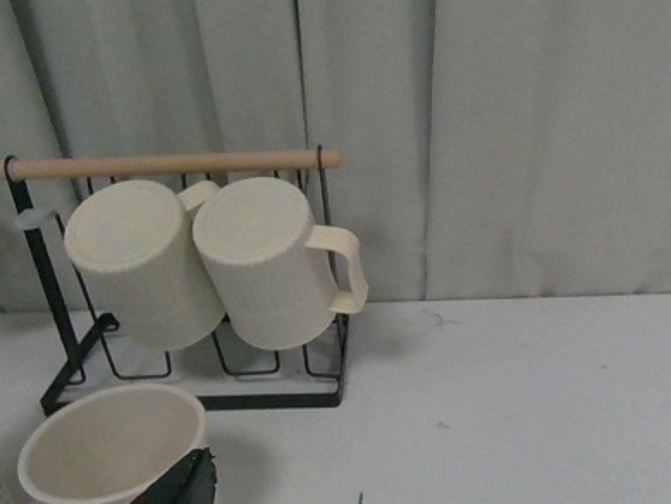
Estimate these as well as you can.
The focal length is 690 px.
Operator question: is the cup located at 129,243 to the gripper's left in this view? Answer yes or no. Answer: Yes.
Is the white mug located at 260,239 further left than the gripper is? Answer yes or no. Answer: Yes.
Does the TCP fall short of the cup located at 129,243 after 10 cm along its heading? Answer yes or no. Answer: Yes.
